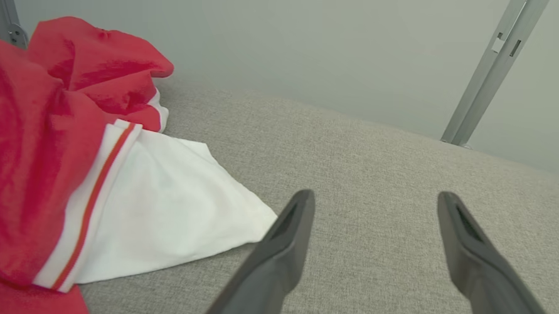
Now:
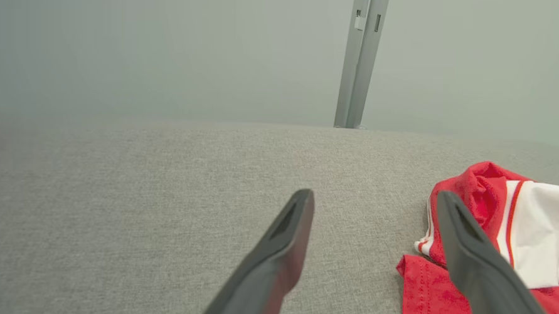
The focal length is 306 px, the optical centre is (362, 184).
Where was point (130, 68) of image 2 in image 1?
[279, 51]
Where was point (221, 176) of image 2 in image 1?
[376, 176]
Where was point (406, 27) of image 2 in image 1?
[544, 57]
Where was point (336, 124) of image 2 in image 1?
[444, 138]
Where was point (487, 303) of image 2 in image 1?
on the gripper
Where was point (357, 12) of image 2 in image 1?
[499, 35]
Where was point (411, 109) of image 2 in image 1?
[523, 140]
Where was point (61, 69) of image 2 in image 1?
[224, 41]
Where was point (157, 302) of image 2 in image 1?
[339, 283]
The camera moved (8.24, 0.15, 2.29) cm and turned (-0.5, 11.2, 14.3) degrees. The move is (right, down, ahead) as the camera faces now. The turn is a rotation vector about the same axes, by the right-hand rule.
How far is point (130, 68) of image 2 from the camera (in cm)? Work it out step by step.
Match in image 1: (279, 51)
Lens distortion: too large to triangulate
Estimated depth ≈ 56.5 cm
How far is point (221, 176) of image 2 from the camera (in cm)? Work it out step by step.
Match in image 1: (376, 176)
Lens distortion: small
Corrected for the turn = (376, 176) rotated by (0.5, -11.2, -14.3) degrees = (314, 178)
Parallax in x = 314 - 221 = 93 px
Pixels from centre = 314 - 362 = -48 px
Depth = (focal length × move right - pixels from centre × move ahead) / parallax = (306 × 8.24 - (-48) × 2.29) / 93 = (2521.44 - (-109.92)) / 93 = 2631.36 / 93 = 28.3 cm
